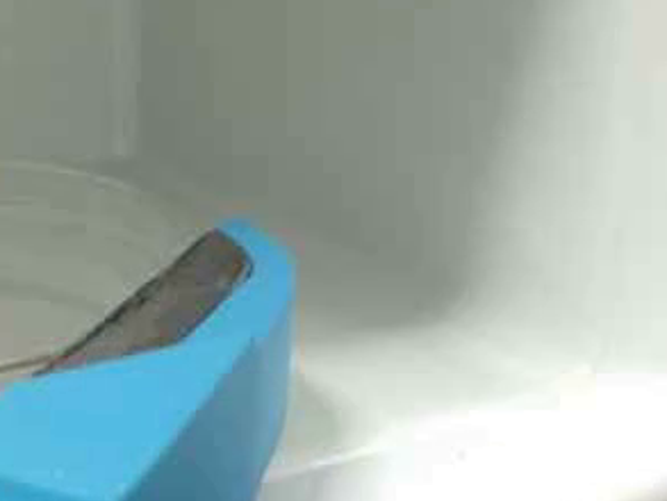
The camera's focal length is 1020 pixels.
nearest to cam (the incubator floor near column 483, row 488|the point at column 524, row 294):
incubator floor near column 483, row 488
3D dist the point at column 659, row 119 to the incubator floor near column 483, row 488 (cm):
8.1
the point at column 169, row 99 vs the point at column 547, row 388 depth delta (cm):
15.4
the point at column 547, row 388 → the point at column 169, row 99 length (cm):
20.1
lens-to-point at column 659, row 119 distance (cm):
20.6
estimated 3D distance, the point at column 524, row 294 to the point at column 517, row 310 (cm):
0.4
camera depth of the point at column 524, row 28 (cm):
23.1
